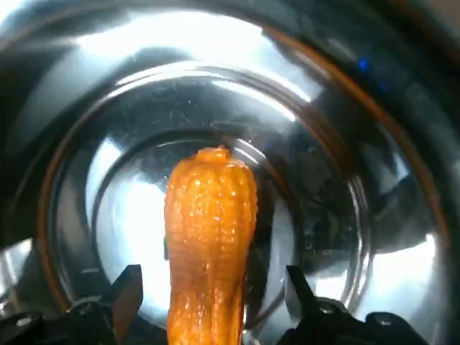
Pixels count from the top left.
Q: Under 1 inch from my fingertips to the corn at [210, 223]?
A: No
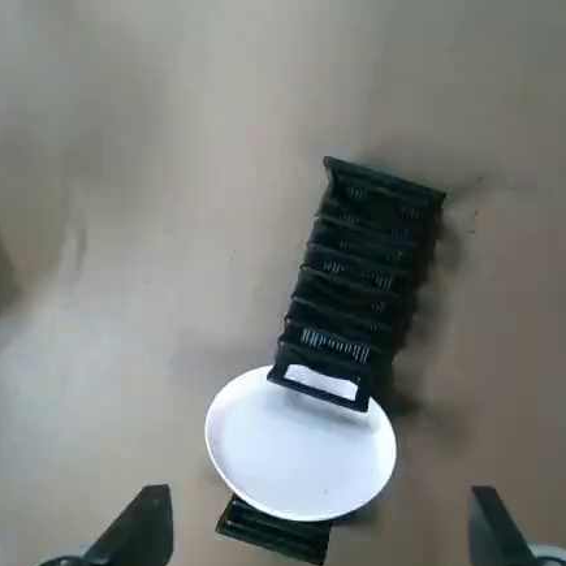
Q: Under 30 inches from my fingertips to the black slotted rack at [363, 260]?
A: Yes
